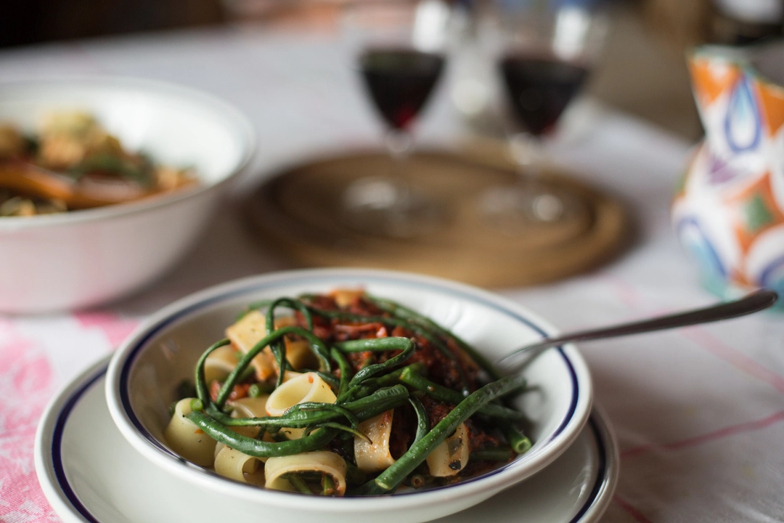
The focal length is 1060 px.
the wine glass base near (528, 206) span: 0.081 meters
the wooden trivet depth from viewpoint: 0.741 meters
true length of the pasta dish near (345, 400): 0.157 meters
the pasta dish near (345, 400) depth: 0.476 meters
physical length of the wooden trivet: 0.272 meters
